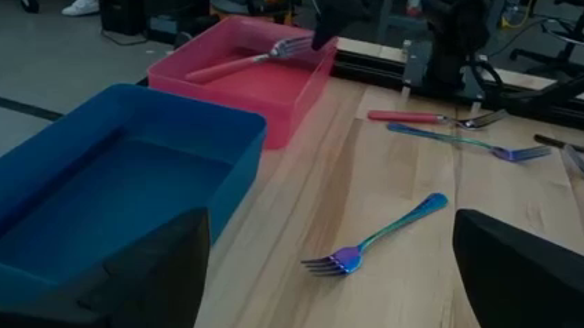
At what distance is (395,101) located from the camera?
661mm

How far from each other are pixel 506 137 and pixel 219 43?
0.443 meters

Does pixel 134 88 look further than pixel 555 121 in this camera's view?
No

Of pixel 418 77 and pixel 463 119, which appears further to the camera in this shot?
pixel 418 77

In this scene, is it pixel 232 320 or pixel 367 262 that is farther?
pixel 367 262

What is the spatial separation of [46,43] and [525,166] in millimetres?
2925

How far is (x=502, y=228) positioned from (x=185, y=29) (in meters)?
2.848

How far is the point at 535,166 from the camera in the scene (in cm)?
55.2

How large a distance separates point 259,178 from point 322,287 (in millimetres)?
155

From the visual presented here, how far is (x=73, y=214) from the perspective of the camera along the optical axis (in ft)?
1.359

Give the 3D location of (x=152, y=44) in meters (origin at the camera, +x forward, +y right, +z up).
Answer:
(2.852, -0.890, 0.762)

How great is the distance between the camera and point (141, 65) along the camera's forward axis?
8.536 feet

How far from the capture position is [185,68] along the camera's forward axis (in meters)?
0.610

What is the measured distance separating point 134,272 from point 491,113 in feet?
2.171

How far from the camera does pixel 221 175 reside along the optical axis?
0.482 m

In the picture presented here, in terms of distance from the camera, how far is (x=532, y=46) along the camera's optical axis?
3177mm

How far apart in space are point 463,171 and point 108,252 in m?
0.397

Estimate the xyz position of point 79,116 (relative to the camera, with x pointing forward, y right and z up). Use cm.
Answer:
(45.0, -21.3, 4.8)

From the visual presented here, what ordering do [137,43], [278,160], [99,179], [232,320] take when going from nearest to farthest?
[232,320] < [99,179] < [278,160] < [137,43]

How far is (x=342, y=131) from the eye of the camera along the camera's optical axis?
58.1 cm

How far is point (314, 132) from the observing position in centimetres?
57.6

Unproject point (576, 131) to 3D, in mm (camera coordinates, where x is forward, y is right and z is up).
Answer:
(632, 414, 47)

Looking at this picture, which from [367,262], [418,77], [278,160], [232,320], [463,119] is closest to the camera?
[232,320]
